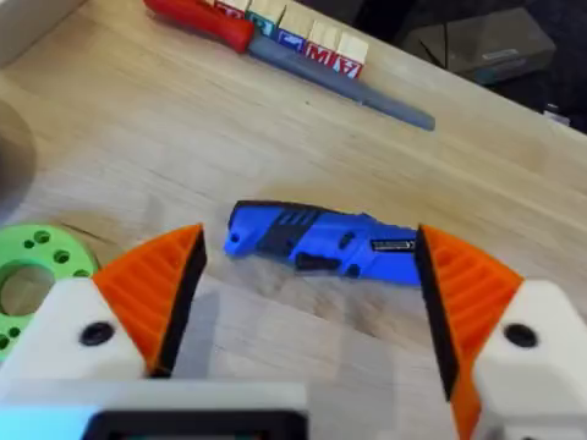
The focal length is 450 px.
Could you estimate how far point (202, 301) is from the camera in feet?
1.089

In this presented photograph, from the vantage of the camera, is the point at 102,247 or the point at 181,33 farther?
the point at 181,33

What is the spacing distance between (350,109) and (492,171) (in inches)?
6.37

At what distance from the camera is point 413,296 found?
0.380m

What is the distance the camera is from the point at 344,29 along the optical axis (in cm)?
46.1

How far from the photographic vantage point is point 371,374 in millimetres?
345

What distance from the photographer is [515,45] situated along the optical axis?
1.936m

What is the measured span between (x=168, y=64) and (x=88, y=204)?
152 millimetres

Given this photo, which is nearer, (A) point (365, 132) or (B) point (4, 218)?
(B) point (4, 218)

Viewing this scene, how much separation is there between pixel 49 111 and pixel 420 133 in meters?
0.337

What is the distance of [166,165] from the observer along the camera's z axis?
1.200 feet

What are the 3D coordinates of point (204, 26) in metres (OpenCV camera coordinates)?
(-0.082, -0.180, 0.411)

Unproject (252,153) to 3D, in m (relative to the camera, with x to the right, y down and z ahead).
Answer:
(-0.036, -0.059, 0.392)

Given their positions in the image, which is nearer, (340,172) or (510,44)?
(340,172)

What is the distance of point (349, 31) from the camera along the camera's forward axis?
46.3 centimetres

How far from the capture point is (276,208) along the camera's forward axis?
0.335 meters

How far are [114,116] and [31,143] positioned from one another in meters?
0.065
